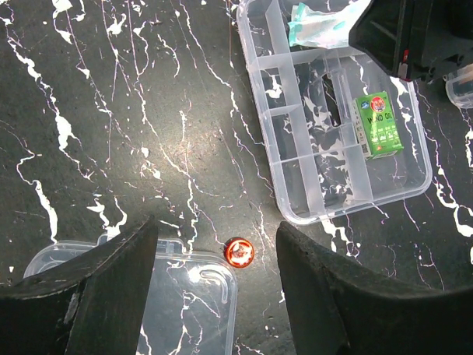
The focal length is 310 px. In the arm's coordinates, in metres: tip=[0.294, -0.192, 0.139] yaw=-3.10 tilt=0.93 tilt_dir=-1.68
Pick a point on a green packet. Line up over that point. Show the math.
Green packet: pixel (378, 138)
Where the gripper would land: (188, 216)
Gap right in the image ≈ 0.170 m
Gap up in the image ≈ 0.073 m
Image right, in the arm's axes = (cos(yaw), sin(yaw)) = (cos(-3.10), sin(-3.10)) = (-0.999, -0.042)
Image up, in the arm's axes = (-sin(yaw), cos(yaw)) = (0.042, -0.999)
Move = gap right × image right + gap up × image up = 0.170 × (-0.999, -0.042) + 0.073 × (0.042, -0.999) = (-0.167, -0.080) m
Target = tip + move = (0.294, -0.192) + (-0.167, -0.080) = (0.127, -0.272) m
Length of the move = √((-0.167)² + (-0.080)²) = 0.185 m
Lined up before the move (within 0.02 m)? 0.185 ≥ 0.02, so no
